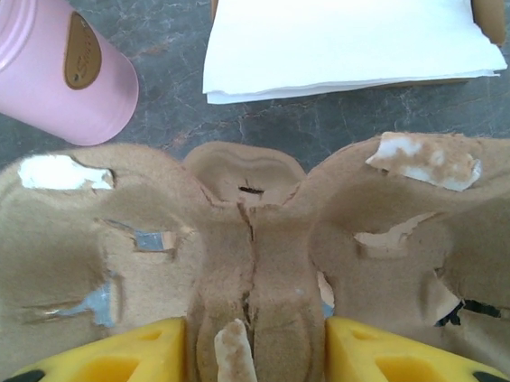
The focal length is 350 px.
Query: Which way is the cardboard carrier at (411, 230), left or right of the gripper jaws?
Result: Right.
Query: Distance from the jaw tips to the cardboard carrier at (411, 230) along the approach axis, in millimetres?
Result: 24 millimetres.
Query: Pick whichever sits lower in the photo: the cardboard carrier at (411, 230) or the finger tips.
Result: The finger tips.
